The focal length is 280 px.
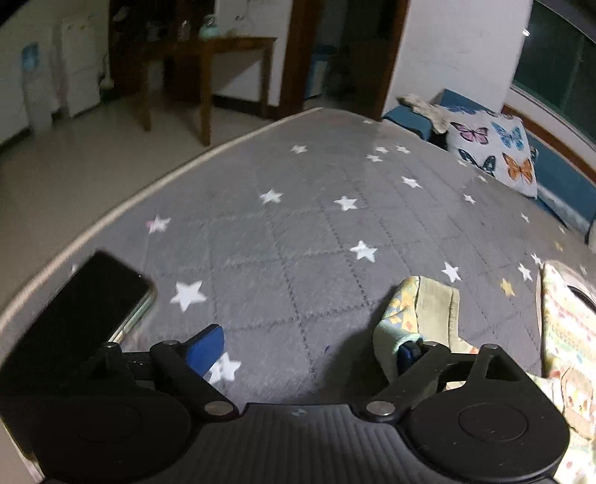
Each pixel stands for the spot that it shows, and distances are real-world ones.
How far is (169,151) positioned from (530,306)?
2044 millimetres

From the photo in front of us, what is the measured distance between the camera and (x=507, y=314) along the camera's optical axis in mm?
211

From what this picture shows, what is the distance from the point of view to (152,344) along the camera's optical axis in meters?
0.158

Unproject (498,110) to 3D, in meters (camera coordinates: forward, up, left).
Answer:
(1.285, 1.007, -1.314)

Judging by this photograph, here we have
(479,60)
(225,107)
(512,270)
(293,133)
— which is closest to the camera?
(512,270)

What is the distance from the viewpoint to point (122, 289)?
0.554 ft

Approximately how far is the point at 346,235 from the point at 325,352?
11.8 centimetres

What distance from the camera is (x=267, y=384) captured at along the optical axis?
154mm

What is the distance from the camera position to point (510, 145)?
109.2cm

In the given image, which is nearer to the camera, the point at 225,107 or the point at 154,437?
the point at 154,437

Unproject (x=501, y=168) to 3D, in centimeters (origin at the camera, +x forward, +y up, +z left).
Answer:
(110.5, 48.1, -104.2)

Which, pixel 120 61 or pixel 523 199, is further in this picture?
pixel 120 61

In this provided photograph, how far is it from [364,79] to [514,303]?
3499mm

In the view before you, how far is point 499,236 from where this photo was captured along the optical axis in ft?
0.982

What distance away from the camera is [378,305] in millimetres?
202

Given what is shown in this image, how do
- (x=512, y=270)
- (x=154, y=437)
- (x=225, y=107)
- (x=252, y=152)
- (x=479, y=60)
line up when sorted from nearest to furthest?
(x=154, y=437)
(x=512, y=270)
(x=252, y=152)
(x=479, y=60)
(x=225, y=107)

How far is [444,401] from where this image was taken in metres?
0.057

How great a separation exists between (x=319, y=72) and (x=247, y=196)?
3120 mm

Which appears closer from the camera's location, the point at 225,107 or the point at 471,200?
the point at 471,200

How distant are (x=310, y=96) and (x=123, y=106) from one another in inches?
88.84

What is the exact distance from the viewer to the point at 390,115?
3.409ft

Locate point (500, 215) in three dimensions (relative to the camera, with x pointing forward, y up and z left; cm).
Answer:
(34.1, 7.2, -30.8)

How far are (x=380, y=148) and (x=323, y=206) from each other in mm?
213
